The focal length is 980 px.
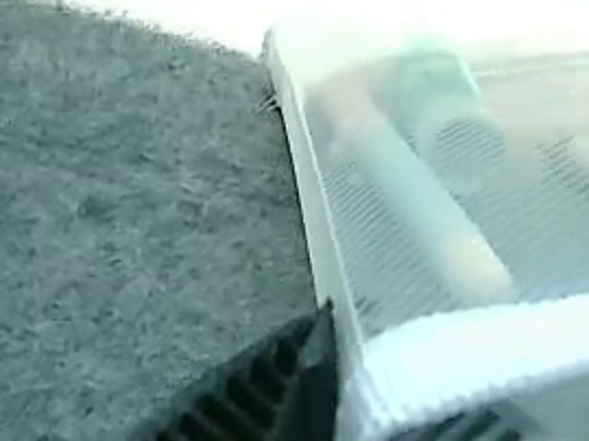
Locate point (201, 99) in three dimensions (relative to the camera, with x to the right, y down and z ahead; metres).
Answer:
(-0.027, -0.036, 0.293)

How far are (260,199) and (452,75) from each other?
66mm

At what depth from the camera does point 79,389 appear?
10.40 inches

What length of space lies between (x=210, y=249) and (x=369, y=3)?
9.2 cm

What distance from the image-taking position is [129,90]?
29.6cm

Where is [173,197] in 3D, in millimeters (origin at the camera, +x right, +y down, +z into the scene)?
(-34, -7, 282)

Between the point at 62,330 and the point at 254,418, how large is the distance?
164 mm

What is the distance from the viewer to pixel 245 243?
0.275 m

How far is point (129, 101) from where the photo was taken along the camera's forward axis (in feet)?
0.967

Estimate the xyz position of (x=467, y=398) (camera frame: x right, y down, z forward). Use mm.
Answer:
(18, 18, 101)

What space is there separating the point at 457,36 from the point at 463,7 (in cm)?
1.0

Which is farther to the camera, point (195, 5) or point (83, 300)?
point (195, 5)

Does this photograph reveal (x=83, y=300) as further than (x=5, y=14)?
No

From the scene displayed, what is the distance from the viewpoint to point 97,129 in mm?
292

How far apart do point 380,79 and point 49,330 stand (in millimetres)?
116

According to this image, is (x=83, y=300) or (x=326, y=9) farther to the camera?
(x=326, y=9)

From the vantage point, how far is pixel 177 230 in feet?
0.913

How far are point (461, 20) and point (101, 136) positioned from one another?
0.113 m

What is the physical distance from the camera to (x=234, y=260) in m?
0.274

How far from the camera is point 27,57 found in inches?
11.94

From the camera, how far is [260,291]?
0.270 meters
